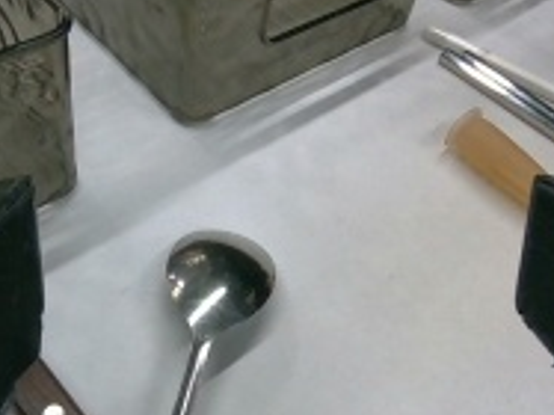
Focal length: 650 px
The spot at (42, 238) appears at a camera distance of 224 mm.
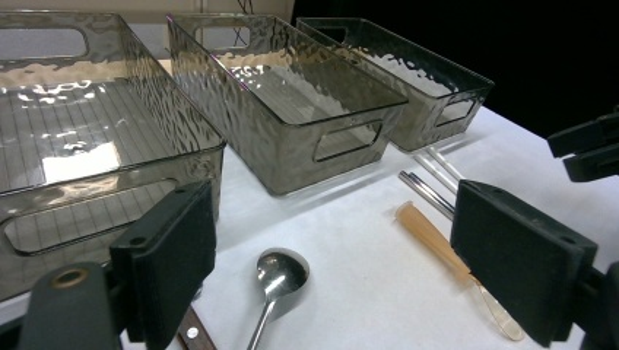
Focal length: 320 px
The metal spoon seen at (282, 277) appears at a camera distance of 219 mm.
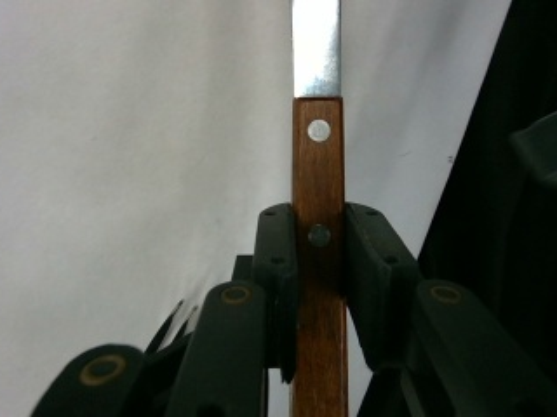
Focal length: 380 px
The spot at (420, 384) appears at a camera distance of 62 mm.
